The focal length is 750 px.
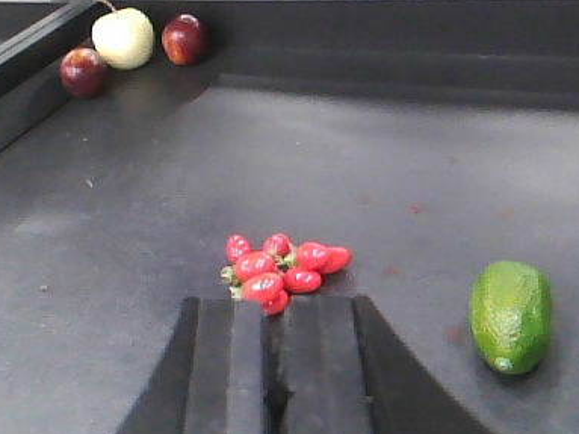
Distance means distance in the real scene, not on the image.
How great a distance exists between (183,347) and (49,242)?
0.643 metres

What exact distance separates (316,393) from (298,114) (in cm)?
73.3

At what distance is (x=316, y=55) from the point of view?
0.928 meters

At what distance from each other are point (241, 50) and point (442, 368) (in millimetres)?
602

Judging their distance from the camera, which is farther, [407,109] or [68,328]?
[407,109]

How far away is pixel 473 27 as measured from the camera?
32.38 inches

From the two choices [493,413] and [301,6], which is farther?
[301,6]

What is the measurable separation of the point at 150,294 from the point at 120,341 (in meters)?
0.052

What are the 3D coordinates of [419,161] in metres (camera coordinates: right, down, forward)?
(0.122, -0.053, 0.701)

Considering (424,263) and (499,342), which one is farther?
(424,263)

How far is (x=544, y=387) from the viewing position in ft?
1.570

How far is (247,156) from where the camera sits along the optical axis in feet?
2.514

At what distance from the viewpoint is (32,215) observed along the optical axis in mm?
758

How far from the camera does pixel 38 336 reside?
610 mm

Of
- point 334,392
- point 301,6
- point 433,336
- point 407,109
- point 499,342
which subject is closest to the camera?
point 334,392

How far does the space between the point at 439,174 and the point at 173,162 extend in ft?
0.925

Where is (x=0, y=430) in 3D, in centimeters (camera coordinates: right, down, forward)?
(-20.4, 15.0, 53.9)

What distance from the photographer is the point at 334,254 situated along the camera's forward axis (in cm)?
57.8

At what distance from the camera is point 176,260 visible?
652 millimetres

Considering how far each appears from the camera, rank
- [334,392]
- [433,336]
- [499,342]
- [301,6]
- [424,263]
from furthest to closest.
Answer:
[301,6] > [424,263] > [433,336] > [499,342] > [334,392]

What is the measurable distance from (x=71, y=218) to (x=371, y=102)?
0.337m

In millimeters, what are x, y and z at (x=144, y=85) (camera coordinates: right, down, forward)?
(-190, -172, 958)

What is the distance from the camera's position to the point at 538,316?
470mm
